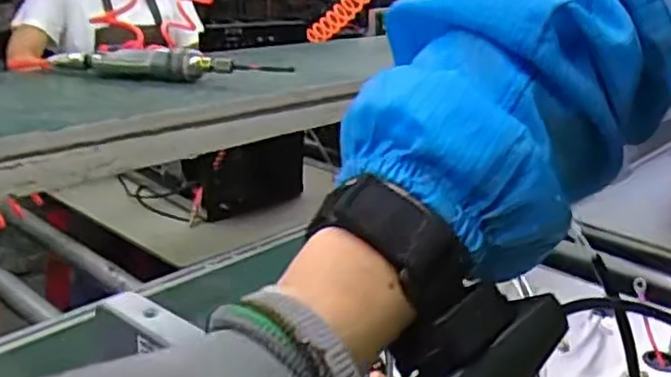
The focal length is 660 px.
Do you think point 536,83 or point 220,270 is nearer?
point 536,83

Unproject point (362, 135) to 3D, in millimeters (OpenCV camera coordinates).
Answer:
(10, -21, 255)

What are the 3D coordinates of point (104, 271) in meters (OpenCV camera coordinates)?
(-0.420, 0.152, 1.223)

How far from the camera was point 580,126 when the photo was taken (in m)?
0.265

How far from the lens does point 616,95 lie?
10.29 inches

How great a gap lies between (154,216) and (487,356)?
1.257 m

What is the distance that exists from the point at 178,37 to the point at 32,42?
1.995 feet

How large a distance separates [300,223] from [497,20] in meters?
1.247

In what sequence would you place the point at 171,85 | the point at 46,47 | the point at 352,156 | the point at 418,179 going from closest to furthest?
the point at 418,179
the point at 352,156
the point at 171,85
the point at 46,47

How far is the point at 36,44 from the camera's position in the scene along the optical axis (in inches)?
67.19

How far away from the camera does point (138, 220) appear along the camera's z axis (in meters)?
1.368

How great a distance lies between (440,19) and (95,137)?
0.483m

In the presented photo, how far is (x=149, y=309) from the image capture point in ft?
1.196

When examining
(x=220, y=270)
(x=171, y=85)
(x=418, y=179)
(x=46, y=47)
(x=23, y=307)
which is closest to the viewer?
(x=418, y=179)

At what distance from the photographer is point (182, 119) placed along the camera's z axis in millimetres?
752

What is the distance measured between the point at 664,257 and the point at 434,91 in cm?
130.7

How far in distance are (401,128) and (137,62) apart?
0.684 m

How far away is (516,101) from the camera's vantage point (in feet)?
0.808

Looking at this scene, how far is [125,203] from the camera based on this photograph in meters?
1.411

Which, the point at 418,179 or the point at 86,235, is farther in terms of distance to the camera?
the point at 86,235

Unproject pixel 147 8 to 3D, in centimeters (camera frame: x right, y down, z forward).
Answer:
(-47.6, -45.5, 169.7)

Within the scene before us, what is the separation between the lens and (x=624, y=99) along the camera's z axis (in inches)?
10.34

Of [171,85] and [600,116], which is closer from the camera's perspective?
[600,116]
